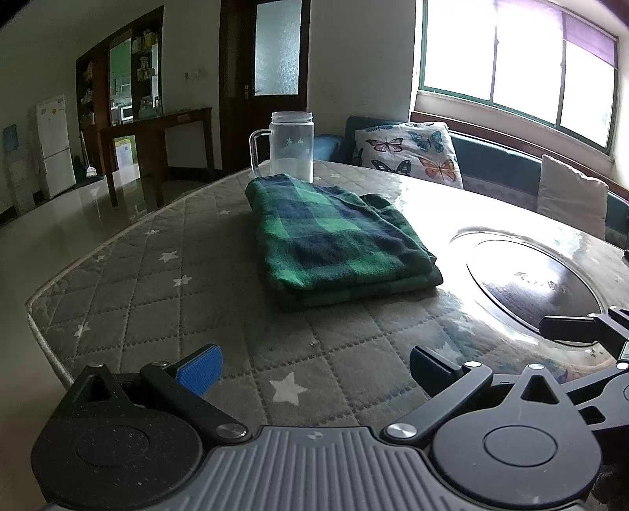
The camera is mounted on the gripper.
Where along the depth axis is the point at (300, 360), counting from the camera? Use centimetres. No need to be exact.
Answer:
Approximately 21 cm
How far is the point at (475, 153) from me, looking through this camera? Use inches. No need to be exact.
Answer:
Approximately 62 in
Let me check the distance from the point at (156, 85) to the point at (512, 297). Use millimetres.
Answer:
Approximately 3686 mm
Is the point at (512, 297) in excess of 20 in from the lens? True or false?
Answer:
False
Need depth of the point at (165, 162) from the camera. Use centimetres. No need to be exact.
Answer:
Approximately 275 cm
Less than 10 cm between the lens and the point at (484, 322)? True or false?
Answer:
False
